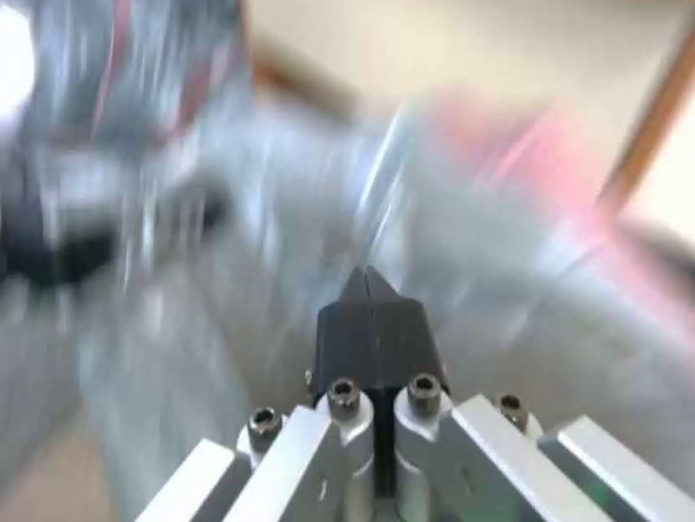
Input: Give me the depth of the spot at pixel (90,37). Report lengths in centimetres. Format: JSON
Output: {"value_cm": 56.8}
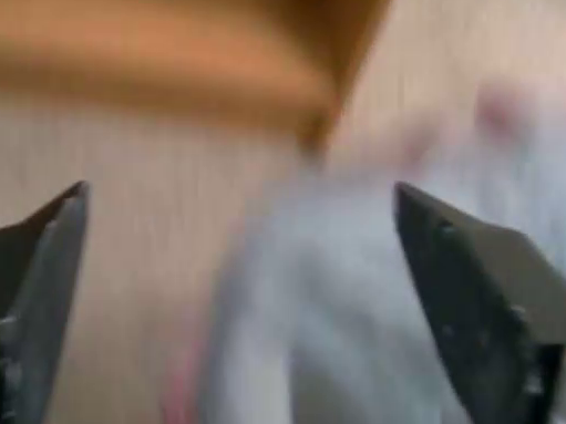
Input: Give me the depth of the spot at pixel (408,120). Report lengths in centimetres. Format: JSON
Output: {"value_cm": 66.2}
